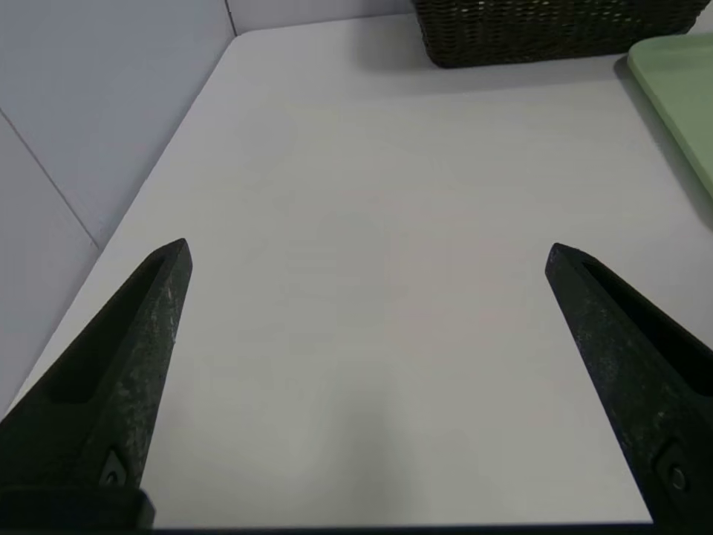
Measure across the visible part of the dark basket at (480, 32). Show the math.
True size ≈ 22.8 cm
Opposite edges: (422, 33), (676, 33)
Apparent size = 676 − 422 = 254 px
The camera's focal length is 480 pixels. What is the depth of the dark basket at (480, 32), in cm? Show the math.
Depth = focal length × true size ÷ apparent size = 480 × 22.8 ÷ 254 = 43.1 cm
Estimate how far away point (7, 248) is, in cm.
28.9
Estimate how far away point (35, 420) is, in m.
0.070
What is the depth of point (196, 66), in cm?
53.7
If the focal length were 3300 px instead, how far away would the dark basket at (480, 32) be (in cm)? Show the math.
Depth = focal length × true size ÷ apparent size = 3300 × 22.8 ÷ 254 = 296.2 cm
